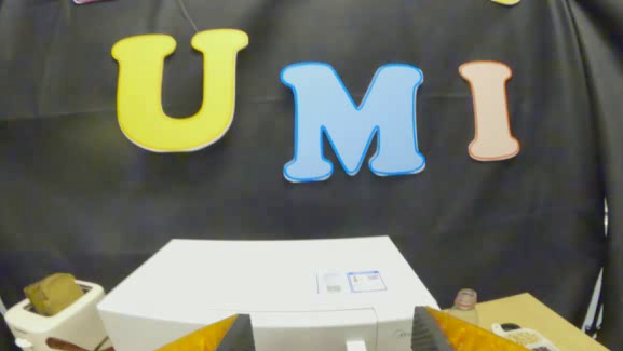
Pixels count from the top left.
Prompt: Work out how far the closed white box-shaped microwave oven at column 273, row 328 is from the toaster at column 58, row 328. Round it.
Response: 41 cm.

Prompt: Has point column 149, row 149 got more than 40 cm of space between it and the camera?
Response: Yep.

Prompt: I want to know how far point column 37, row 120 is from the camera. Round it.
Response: 68 cm.

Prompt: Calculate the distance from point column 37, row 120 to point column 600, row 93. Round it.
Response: 164 cm.

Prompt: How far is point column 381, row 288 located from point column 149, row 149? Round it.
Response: 63 cm.

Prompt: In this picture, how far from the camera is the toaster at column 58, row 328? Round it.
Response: 42 cm.

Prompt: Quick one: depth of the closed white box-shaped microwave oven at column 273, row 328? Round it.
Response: 37 cm.

